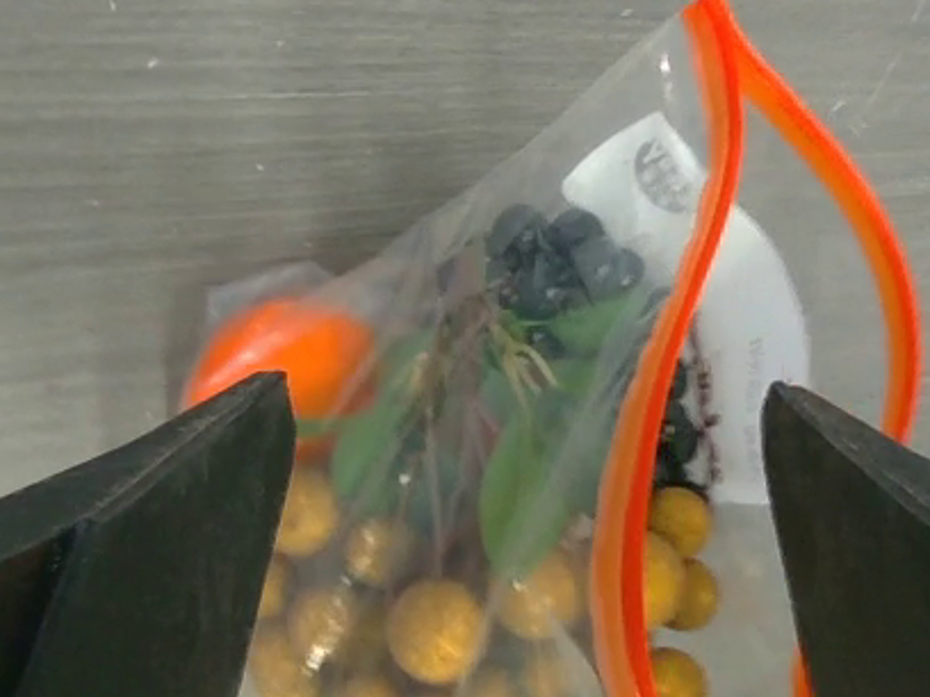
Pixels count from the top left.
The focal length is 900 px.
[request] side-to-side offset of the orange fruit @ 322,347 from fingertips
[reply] 6.9 cm to the left.
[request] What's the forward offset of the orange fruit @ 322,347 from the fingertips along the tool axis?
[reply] 9.1 cm.
